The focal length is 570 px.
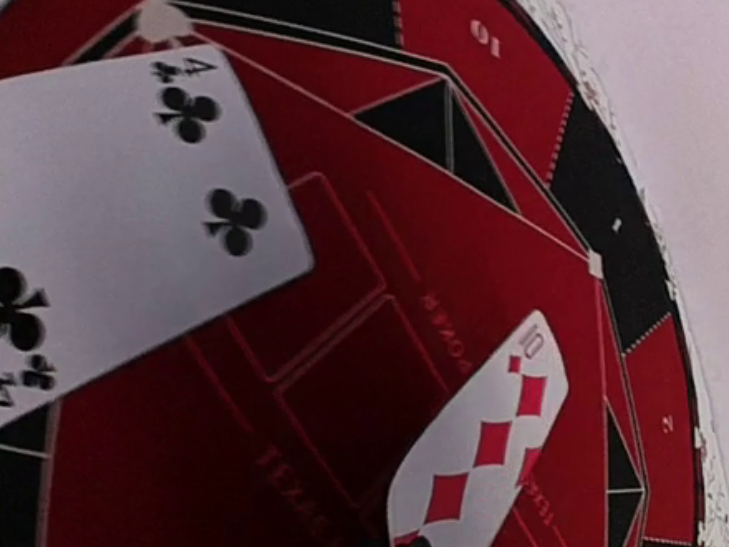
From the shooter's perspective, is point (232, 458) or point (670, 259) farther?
point (670, 259)

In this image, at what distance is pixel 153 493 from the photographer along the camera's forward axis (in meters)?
0.10

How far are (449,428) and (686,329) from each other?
0.940 ft

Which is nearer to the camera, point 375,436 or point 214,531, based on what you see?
point 214,531

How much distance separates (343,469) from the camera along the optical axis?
0.412 feet

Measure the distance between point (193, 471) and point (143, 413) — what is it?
0.01 metres

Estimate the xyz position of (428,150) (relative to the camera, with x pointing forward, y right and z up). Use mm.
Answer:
(178, 20, 40)

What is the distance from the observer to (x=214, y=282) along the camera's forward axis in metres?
0.12

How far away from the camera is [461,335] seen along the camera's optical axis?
16.5cm

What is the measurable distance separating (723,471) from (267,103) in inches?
15.51

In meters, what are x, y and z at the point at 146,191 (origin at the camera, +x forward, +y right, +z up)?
(0.109, -0.044, 0.017)

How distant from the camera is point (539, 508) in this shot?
17.1 cm

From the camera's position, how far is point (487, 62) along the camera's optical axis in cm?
22.3

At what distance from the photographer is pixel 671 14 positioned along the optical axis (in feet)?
0.93

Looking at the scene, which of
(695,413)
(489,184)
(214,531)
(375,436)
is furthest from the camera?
(695,413)

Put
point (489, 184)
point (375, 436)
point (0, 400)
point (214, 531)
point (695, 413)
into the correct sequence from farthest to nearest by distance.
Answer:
point (695, 413), point (489, 184), point (375, 436), point (214, 531), point (0, 400)

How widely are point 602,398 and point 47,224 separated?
0.21 m

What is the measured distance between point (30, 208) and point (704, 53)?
0.34 m

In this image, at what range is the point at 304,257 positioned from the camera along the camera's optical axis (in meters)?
0.13

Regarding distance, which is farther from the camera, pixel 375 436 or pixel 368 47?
pixel 368 47

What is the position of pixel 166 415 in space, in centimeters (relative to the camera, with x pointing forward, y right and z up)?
(10.2, -3.8, -2.7)

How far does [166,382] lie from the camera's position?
0.10 meters

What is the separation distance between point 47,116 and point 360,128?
0.289 ft
